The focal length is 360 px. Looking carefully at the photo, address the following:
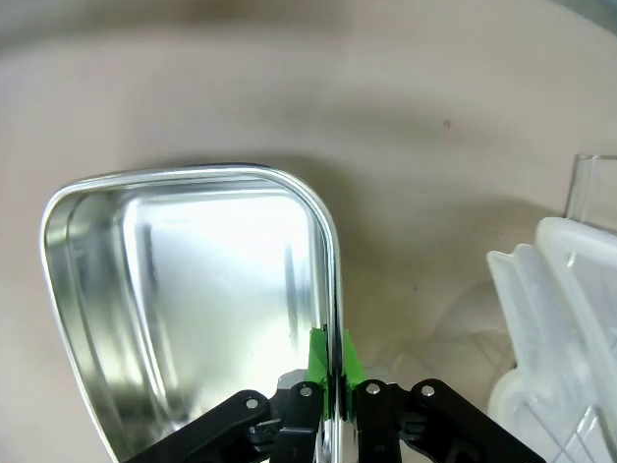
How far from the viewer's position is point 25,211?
196 millimetres

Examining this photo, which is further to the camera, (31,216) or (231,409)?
(31,216)

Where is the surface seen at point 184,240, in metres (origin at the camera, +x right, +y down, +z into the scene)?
(-0.061, 0.004, 0.168)

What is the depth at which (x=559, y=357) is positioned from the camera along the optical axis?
0.070 m

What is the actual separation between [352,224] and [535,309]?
10.5cm

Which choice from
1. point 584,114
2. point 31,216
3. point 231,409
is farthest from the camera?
point 31,216

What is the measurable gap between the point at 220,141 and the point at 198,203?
0.118 feet

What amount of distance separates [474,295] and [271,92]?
0.151m

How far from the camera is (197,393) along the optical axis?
0.606 ft

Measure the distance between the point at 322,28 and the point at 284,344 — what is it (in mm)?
162

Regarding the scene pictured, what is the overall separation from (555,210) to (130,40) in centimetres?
26.1

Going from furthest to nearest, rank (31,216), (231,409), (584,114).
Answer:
(31,216)
(584,114)
(231,409)

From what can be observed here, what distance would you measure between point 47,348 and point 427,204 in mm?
287

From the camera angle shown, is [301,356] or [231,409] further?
[301,356]

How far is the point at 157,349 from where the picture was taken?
18.0 centimetres

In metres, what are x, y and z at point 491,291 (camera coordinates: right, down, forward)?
(0.101, 0.033, 0.177)

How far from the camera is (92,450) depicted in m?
0.232

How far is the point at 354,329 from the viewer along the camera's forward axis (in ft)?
0.616

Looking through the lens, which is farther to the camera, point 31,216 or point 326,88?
point 31,216

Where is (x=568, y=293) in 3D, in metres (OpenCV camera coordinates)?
(0.079, 0.018, 0.087)

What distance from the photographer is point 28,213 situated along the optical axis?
0.196 meters

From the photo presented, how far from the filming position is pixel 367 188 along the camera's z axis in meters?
0.174

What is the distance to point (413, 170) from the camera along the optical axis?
17.0 cm
